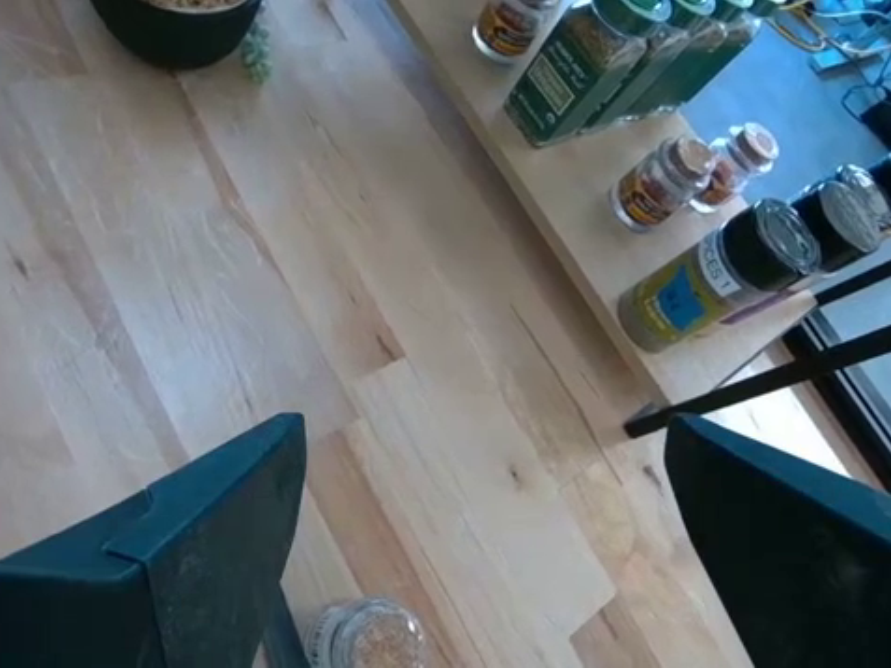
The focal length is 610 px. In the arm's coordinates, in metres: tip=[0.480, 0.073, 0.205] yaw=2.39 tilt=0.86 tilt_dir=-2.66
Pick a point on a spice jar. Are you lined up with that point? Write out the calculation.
Spice jar: at (667, 176)
Spot straight below the gripper: (293, 545)
Error right in the picture ≈ 0.197 m
Error up in the picture ≈ 0.218 m
Picture right, in the arm's axes = (cos(yaw), sin(yaw)) = (cos(2.39), sin(2.39)) = (-0.731, 0.683)
Picture up, in the arm's axes = (-sin(yaw), cos(yaw)) = (-0.683, -0.731)
Move = error right × picture right + error up × picture up = 0.197 × (-0.731, 0.683) + 0.218 × (-0.683, -0.731) = (-0.293, -0.025) m
New position = tip + move = (0.480, 0.073) + (-0.293, -0.025) = (0.187, 0.048) m
Length of the move = √((-0.293)² + (-0.025)²) = 0.294 m
Lined up (within 0.02 m)? 0.294 ≥ 0.02, so no
